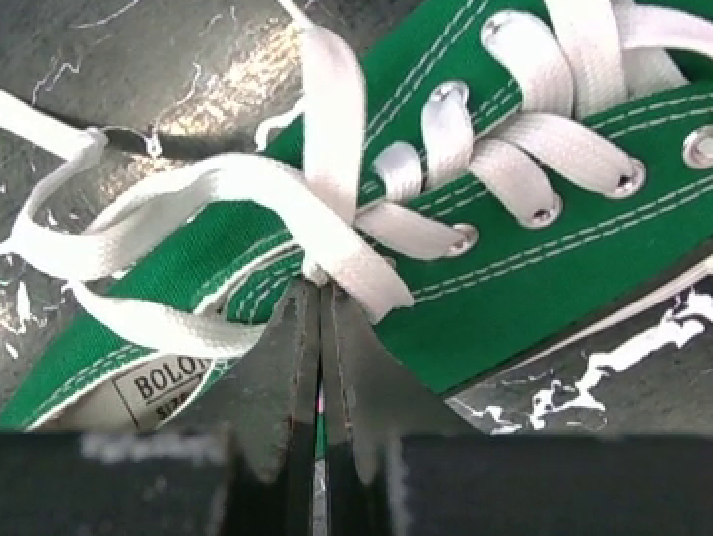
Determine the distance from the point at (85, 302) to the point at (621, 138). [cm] 10.7 centimeters
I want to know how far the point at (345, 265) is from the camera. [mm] 132 millimeters
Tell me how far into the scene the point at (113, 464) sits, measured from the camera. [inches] 1.3 inches
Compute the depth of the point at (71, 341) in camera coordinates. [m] 0.183 meters
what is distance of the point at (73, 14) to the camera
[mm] 226 millimeters
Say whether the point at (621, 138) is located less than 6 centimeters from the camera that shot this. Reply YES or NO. NO
